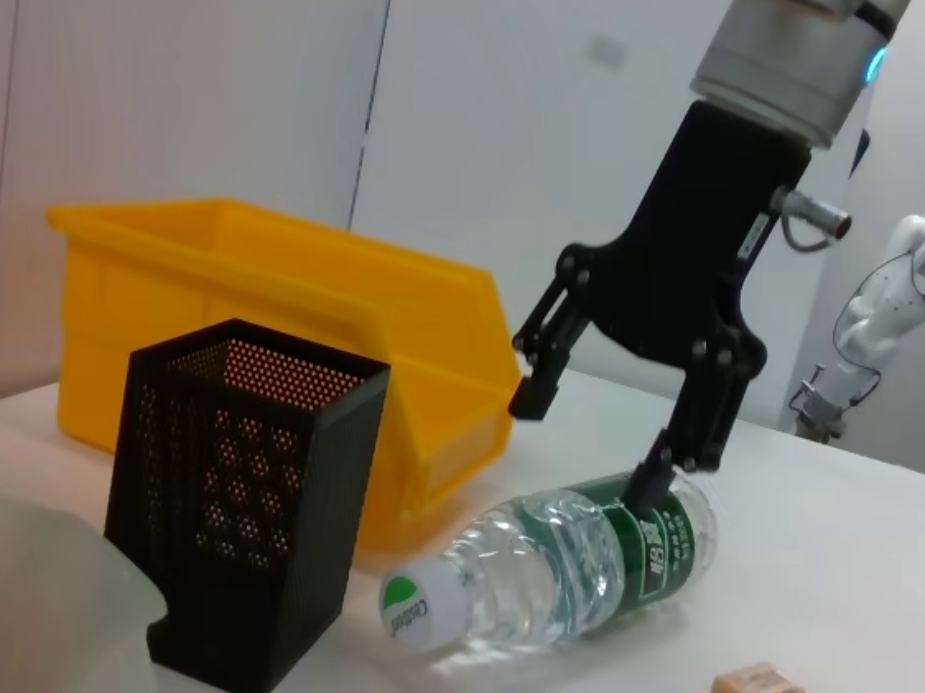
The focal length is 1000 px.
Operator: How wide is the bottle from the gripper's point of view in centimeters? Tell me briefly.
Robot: Roughly 5.8 cm.
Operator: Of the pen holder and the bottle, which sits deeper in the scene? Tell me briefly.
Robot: the bottle
